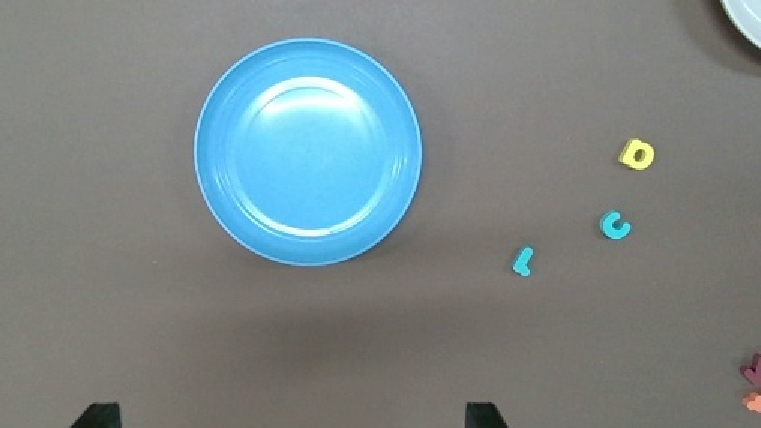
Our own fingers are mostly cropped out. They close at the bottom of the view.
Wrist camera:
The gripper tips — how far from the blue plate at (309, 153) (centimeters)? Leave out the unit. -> 37.4
